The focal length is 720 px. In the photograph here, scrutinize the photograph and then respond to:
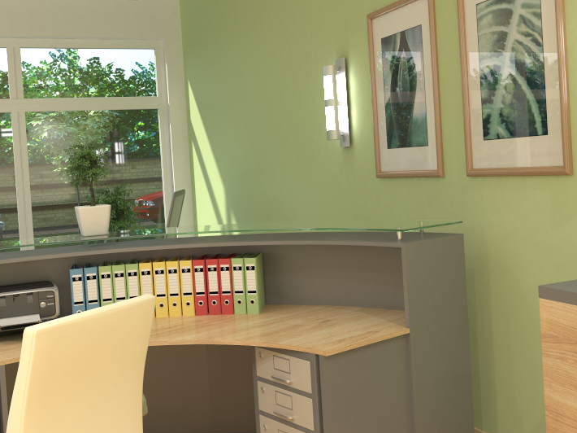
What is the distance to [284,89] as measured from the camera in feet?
18.6

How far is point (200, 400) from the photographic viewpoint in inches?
157

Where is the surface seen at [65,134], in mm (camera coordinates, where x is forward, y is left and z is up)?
(8083, 2493, 915)

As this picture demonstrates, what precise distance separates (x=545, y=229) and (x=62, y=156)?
621 centimetres

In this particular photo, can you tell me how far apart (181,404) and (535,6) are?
2.69 m

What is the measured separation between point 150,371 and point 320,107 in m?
2.19

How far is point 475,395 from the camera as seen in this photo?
3.70m

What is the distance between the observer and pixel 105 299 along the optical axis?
367 centimetres

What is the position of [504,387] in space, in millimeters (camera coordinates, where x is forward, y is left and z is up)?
(3472, -1034, -814)

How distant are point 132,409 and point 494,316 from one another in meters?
1.86

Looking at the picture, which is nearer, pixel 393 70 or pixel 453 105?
pixel 453 105

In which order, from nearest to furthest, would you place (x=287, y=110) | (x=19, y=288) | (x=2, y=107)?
(x=19, y=288)
(x=287, y=110)
(x=2, y=107)

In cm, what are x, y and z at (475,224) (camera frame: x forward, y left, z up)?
(356, -93, -4)

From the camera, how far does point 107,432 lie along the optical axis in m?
2.32

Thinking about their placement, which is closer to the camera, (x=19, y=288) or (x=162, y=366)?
(x=19, y=288)

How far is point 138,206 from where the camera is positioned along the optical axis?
8.43 metres

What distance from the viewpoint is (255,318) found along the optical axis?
3528mm

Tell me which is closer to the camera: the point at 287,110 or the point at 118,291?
the point at 118,291

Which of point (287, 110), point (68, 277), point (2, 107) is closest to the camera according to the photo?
point (68, 277)

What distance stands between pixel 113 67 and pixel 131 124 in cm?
69

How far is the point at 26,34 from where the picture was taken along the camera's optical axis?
7.76m

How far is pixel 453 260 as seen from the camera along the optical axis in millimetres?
3288

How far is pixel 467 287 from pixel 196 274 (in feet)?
4.53
